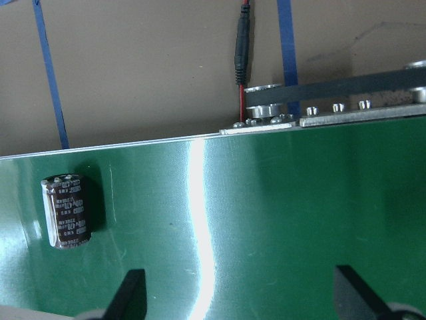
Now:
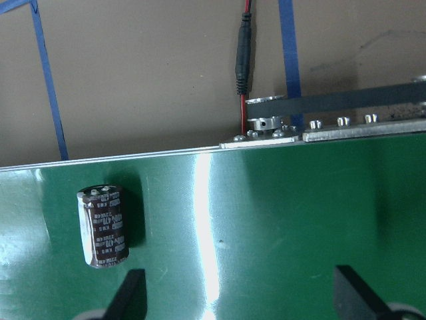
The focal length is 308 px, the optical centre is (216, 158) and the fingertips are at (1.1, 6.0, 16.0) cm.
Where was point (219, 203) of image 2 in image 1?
[217, 189]
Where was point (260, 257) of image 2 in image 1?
[258, 246]
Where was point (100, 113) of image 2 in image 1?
[101, 104]
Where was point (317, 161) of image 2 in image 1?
[313, 146]
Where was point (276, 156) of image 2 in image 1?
[274, 141]
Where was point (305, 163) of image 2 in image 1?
[301, 148]
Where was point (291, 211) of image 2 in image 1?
[291, 197]
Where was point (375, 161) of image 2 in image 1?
[368, 145]
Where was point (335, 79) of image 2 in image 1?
[330, 68]
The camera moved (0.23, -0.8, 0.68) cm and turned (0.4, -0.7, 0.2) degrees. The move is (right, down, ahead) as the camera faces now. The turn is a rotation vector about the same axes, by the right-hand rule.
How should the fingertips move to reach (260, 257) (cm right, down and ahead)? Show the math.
In image 1: (258, 246)
Lens distortion: small
With the camera's turn undone = (258, 246) rotated by (-0.4, 0.7, -0.2) degrees = (262, 248)
Shift in y = 248 − 257 = -9 px, too small to triangulate
Depth by eye ≈ 19.6 cm
Right of the camera = (x − centre x) × depth ÷ focal length = (260 − 216) × 19.6 ÷ 308 = 2.8 cm
Down from the camera = (y − centre y) × depth ÷ focal length = (257 − 158) × 19.6 ÷ 308 = 6.3 cm
From the fingertips = (right, down, depth) − fingertips = (2.8, 6.3, 19.6) − (1.1, 6.0, 16.0) = (1.7, 0.3, 3.6) cm
Between the fingers? no
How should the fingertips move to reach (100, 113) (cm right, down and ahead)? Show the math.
In image 1: (101, 104)
Lens distortion: small
With the camera's turn undone = (101, 104) rotated by (-0.4, 0.7, -0.2) degrees = (105, 107)
Shift in y = 107 − 113 = -6 px, too small to triangulate
Depth by eye ≈ 30.0 cm
Right of the camera = (x − centre x) × depth ÷ focal length = (100 − 216) × 30.0 ÷ 308 = -11.3 cm
Down from the camera = (y − centre y) × depth ÷ focal length = (113 − 158) × 30.0 ÷ 308 = -4.4 cm
From the fingertips = (right, down, depth) − fingertips = (-11.3, -4.4, 30.0) − (1.1, 6.0, 16.0) = (-12.4, -10.4, 14.0) cm
Between the fingers? no
